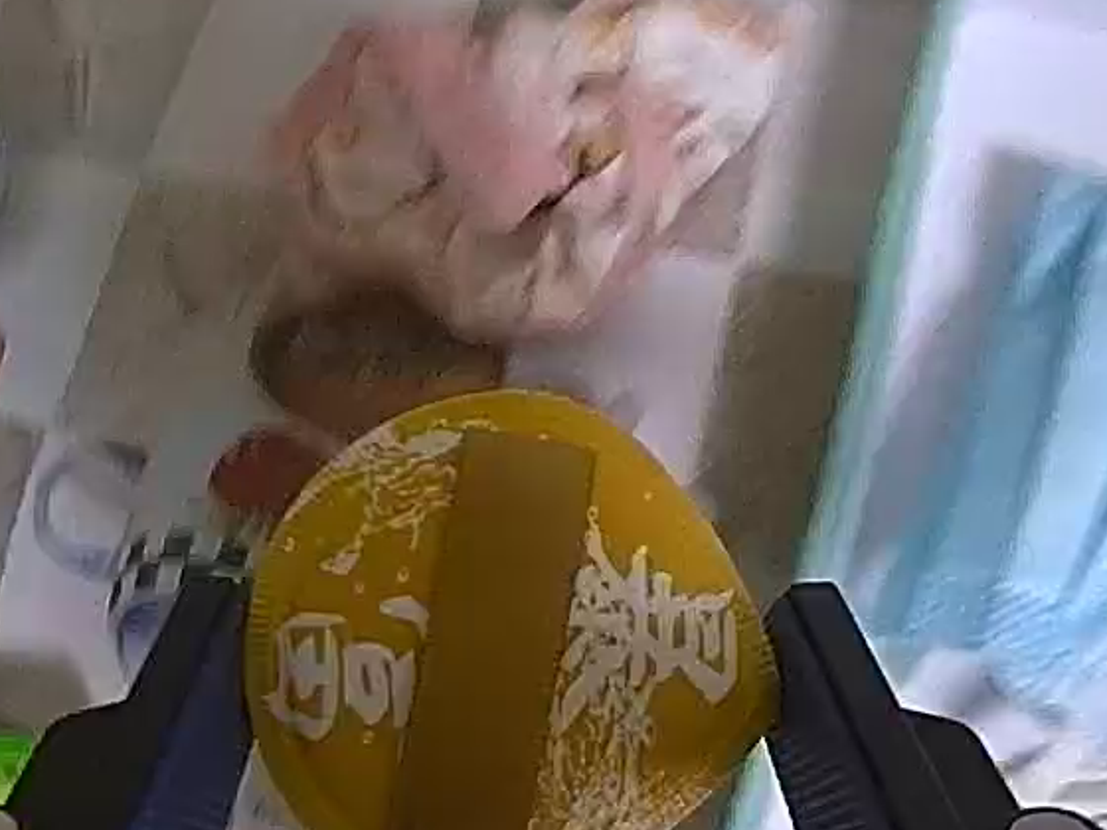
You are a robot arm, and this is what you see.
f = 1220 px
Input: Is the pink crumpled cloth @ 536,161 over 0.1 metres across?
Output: No
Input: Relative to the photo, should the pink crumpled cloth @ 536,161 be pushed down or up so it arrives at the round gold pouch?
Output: down
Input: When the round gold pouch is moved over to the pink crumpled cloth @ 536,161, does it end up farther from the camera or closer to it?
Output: farther
